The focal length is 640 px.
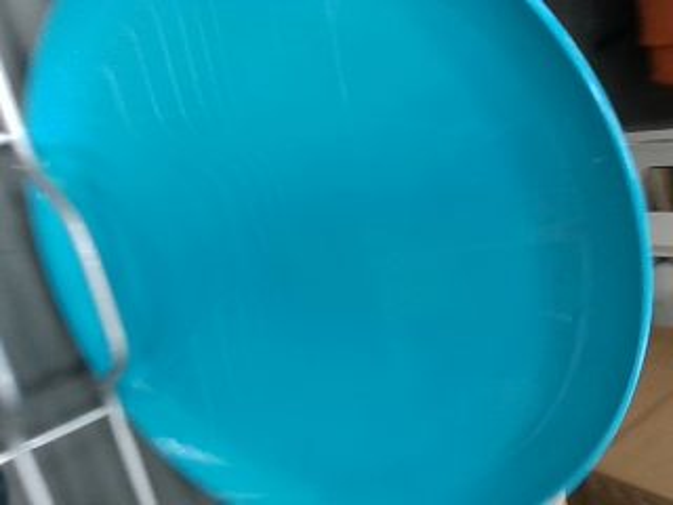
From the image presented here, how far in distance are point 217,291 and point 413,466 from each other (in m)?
0.078

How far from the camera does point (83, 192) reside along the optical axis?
0.642 ft

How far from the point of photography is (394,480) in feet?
0.615

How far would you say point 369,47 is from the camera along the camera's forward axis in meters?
0.155

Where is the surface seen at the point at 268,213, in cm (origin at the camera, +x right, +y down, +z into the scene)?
(-2.3, -1.1, 18.4)

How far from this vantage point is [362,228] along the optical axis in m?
0.173

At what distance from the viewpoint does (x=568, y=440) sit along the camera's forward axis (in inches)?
6.02

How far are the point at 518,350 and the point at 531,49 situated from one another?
0.237ft

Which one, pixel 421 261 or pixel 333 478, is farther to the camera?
pixel 333 478

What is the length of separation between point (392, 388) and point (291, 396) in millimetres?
35

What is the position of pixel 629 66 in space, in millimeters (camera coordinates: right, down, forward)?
(777, -509, 1784)

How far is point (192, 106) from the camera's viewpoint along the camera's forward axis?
0.178 metres

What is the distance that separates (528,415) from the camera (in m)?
0.163

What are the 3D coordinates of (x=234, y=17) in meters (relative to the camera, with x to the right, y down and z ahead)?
(-0.029, -0.059, 0.165)

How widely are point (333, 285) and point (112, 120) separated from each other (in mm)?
78

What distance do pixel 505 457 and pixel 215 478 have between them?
0.312 ft

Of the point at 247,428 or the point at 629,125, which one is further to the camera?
the point at 629,125

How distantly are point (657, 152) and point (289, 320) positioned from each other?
5.650 feet

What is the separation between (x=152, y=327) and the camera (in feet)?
0.690

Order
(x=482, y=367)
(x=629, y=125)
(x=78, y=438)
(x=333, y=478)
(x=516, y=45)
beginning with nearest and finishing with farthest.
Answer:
(x=516, y=45) < (x=482, y=367) < (x=333, y=478) < (x=78, y=438) < (x=629, y=125)

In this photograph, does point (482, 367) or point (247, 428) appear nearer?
point (482, 367)

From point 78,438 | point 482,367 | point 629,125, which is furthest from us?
point 629,125

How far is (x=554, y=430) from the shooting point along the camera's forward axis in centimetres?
15.7
